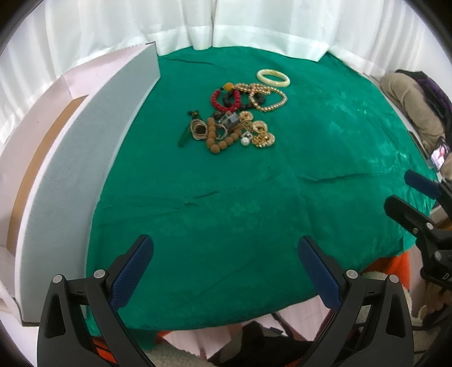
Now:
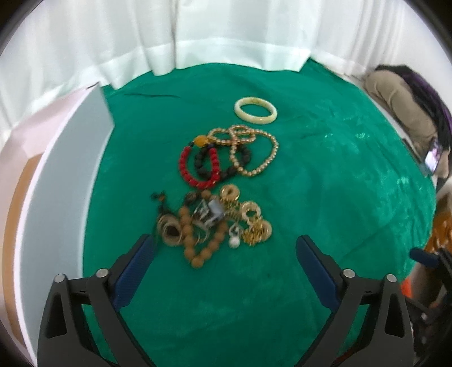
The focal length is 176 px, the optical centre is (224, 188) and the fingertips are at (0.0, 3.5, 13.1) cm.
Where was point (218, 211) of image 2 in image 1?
[235, 119]
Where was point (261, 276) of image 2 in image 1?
[263, 167]
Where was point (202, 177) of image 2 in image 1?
[227, 106]
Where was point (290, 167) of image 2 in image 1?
[294, 112]
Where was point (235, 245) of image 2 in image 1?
[246, 142]
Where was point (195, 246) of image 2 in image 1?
[215, 139]
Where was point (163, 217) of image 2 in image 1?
[195, 120]
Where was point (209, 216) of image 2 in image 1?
[228, 122]
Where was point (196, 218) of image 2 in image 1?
[219, 123]
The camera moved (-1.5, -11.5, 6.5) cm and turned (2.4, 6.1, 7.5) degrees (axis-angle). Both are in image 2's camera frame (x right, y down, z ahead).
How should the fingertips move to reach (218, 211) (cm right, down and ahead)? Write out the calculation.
Match in image 1: (235, 119)
Lens distortion: too large to triangulate
Estimated depth ≈ 18.0 cm
Right of the camera = (x - centre x) · depth / focal length = (218 - 224) · 18.0 / 176 = -0.6 cm
Down from the camera = (y - centre y) · depth / focal length = (211 - 188) · 18.0 / 176 = 2.4 cm
From the fingertips = (right, down, depth) - fingertips = (-0.6, 2.4, 18.0) - (0.0, 3.5, 13.1) = (-0.6, -1.1, 4.9) cm
Between the fingers? no
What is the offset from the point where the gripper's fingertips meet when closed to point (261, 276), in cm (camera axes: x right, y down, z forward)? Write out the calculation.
Match in image 1: (263, 167)
Lens distortion: too large to triangulate
Estimated depth ≈ 16.4 cm
Right of the camera ≈ 3.9 cm
Down from the camera ≈ 9.2 cm
From the fingertips = (right, down, depth) - fingertips = (3.9, 9.2, 16.4) - (0.0, 3.5, 13.1) = (3.9, 5.7, 3.3) cm
Between the fingers? no
